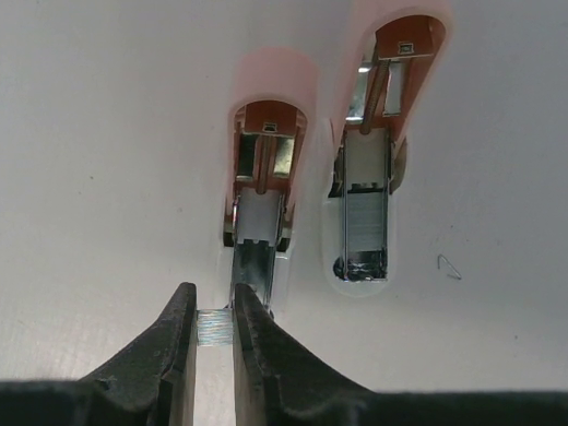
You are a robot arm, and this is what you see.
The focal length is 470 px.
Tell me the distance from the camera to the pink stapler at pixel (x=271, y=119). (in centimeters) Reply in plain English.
As far as I can tell, the pink stapler at pixel (x=271, y=119) is 11.3cm from the camera.
